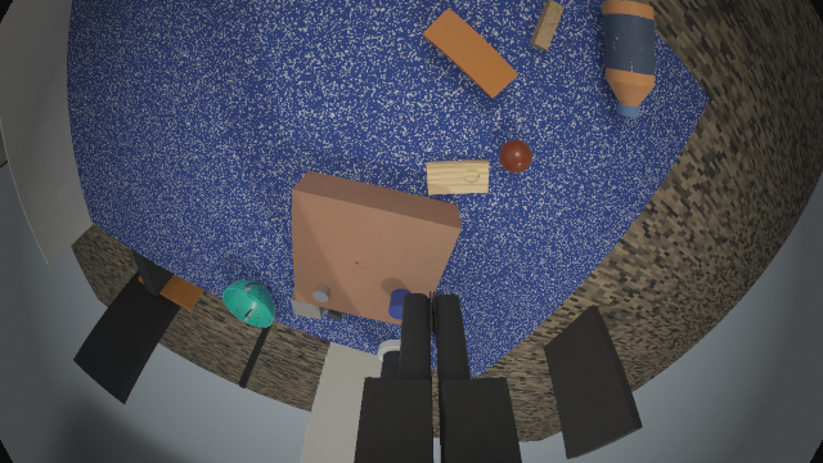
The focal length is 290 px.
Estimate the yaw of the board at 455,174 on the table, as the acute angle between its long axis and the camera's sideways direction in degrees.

5 degrees

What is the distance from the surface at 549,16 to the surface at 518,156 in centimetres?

16 cm

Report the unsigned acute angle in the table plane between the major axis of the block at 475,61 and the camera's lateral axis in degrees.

41 degrees

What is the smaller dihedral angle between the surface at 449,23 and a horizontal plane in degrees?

0 degrees

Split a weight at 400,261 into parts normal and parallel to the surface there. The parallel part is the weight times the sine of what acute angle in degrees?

0 degrees

